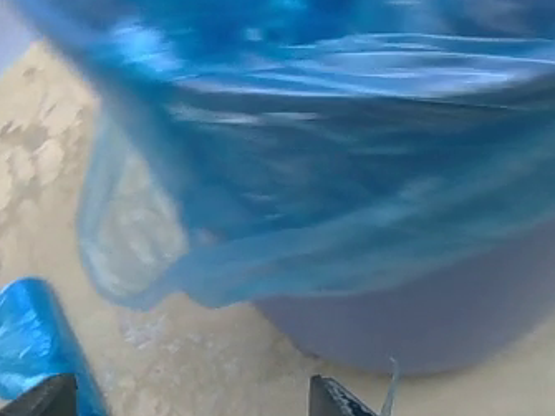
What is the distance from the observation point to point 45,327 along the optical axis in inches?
15.65

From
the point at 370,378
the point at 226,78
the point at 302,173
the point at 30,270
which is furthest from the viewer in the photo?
the point at 30,270

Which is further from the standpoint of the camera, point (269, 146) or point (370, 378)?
point (370, 378)

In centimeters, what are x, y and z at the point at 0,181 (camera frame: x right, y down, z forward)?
(-21.9, -2.1, 50.0)

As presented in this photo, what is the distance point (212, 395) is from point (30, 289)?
14.4 centimetres

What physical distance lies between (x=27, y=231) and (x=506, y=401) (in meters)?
0.344

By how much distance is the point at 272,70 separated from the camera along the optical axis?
0.450ft

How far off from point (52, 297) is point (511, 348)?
0.290m

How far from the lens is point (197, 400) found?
37.9 cm

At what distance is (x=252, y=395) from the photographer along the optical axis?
1.229 ft

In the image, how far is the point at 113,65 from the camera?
14.1 cm

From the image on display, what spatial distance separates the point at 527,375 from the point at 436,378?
0.048 meters

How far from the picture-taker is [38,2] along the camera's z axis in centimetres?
15.7

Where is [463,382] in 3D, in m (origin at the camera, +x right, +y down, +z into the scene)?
(0.103, 0.097, 0.360)

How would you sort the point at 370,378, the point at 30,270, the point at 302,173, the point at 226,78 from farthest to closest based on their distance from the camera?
the point at 30,270 > the point at 370,378 > the point at 302,173 > the point at 226,78

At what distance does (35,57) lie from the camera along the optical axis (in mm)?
568

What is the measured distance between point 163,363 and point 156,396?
0.022 metres

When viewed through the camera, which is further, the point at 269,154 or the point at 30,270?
the point at 30,270

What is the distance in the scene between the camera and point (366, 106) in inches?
5.33

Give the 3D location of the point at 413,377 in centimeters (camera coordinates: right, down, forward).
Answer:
(7.6, 9.5, 36.1)

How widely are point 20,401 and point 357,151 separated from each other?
89 millimetres

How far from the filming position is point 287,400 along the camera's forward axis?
370 millimetres
